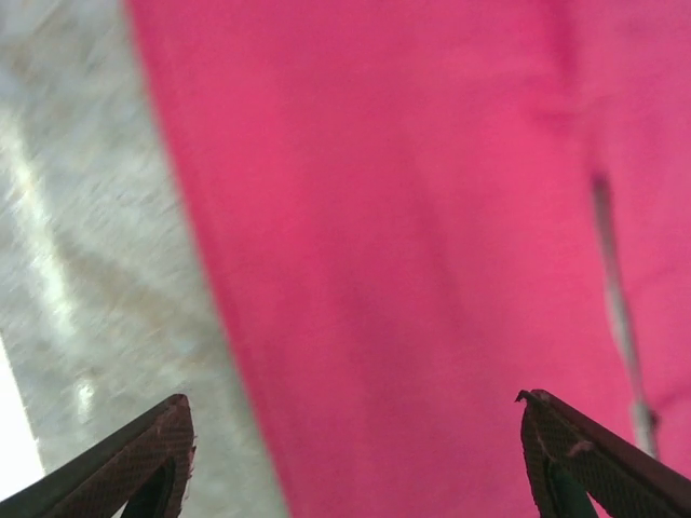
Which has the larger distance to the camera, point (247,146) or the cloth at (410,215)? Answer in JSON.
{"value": "cloth at (410,215)"}
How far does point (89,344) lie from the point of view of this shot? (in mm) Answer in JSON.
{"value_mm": 155}
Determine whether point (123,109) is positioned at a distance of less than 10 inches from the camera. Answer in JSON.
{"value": true}
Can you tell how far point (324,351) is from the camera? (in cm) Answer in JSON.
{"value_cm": 18.9}
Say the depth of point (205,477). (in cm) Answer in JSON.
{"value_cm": 16.9}
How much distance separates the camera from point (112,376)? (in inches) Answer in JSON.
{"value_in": 6.2}
